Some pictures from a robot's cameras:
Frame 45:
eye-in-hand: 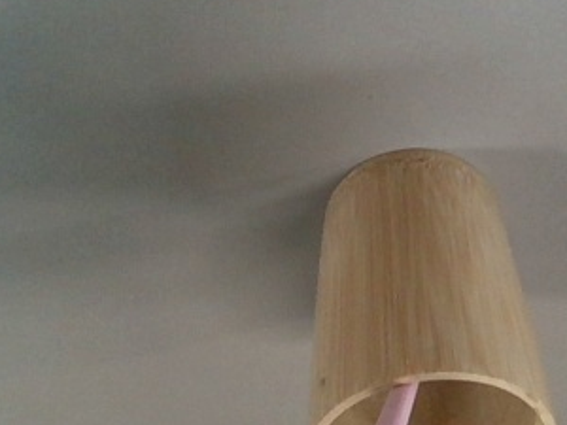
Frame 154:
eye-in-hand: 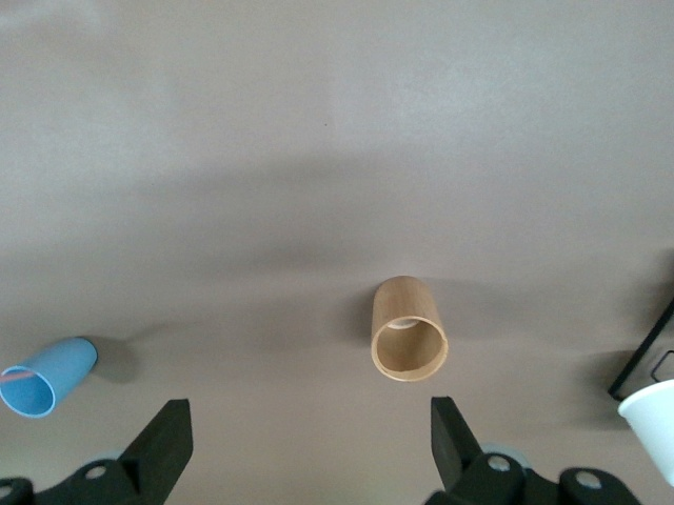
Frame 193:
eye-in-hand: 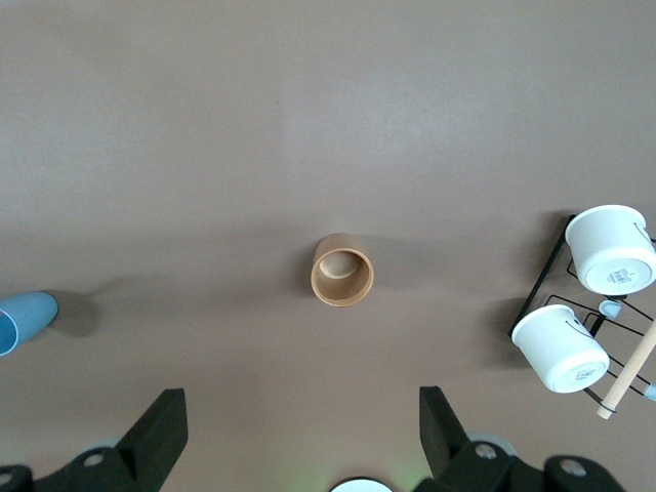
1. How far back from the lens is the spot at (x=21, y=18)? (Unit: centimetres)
56.7 centimetres.
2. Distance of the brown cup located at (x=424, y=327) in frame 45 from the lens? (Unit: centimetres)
22.2 centimetres.
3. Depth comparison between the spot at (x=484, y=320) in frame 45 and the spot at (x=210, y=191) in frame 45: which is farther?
The spot at (x=210, y=191) in frame 45.
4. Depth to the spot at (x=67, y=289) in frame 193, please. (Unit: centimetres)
64.9 centimetres.
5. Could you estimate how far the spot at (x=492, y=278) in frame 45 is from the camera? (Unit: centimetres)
24.6 centimetres.
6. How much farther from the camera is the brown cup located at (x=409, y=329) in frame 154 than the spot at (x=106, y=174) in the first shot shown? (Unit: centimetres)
21.2 centimetres.
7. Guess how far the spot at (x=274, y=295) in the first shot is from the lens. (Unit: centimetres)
35.7 centimetres.
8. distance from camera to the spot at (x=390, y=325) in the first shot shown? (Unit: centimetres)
22.7 centimetres.
